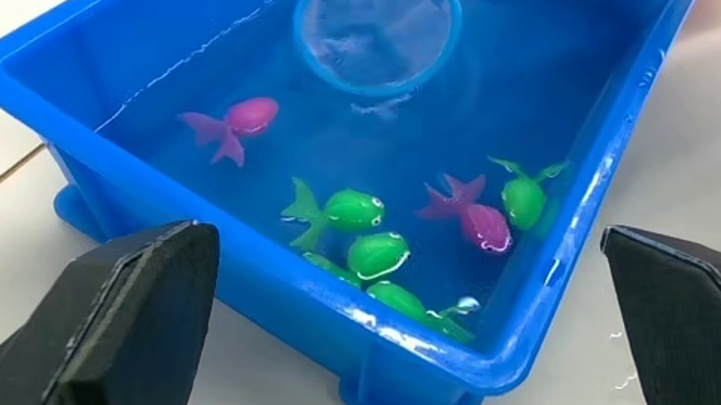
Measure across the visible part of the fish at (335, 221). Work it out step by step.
Actual size ≈ 3.5 cm
Opposite edges: (284, 211), (371, 229)
Size in the image = √((371 − 284)² + (229 − 211)²) = 89 px
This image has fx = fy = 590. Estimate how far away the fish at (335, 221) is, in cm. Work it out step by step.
Distance = focal length × actual size ÷ size in the image = 590 × 3.5 ÷ 89 = 23.2 cm
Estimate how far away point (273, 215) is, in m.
0.228
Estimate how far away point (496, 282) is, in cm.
21.7
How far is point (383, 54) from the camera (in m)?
0.264
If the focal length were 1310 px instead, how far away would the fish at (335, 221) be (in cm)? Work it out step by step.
Distance = focal length × actual size ÷ size in the image = 1310 × 3.5 ÷ 89 = 51.5 cm
